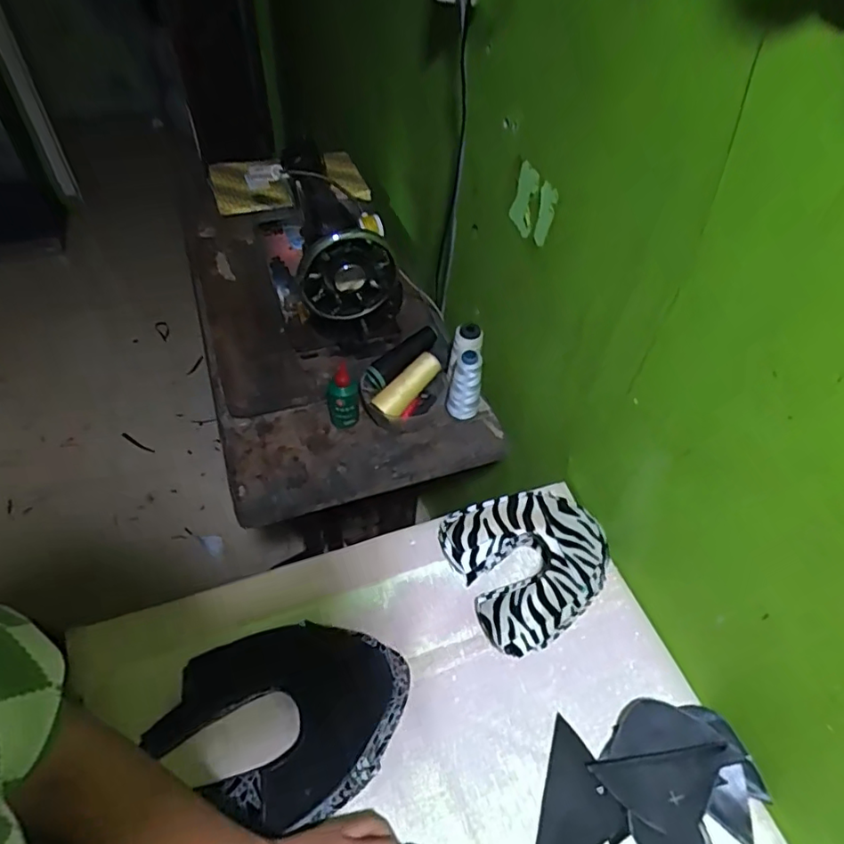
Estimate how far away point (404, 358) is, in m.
0.810
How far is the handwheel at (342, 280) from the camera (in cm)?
78.7
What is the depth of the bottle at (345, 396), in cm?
80.1
